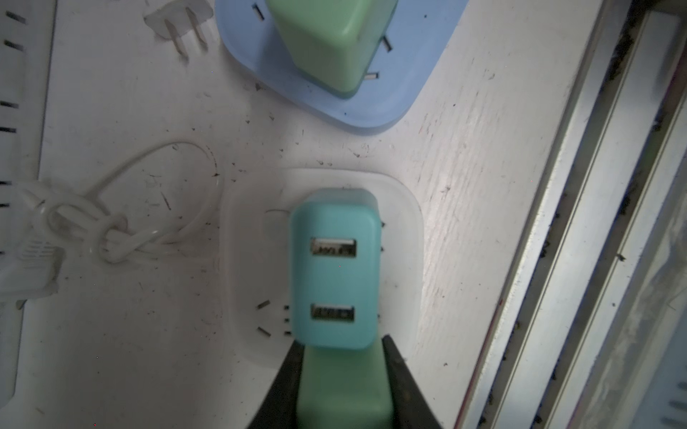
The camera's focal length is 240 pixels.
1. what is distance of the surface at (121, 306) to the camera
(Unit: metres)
0.161 m.
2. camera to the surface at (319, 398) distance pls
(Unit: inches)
2.5 in.
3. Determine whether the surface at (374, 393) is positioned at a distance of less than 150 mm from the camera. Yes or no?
Yes.
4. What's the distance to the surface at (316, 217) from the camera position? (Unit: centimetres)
7.0 cm.
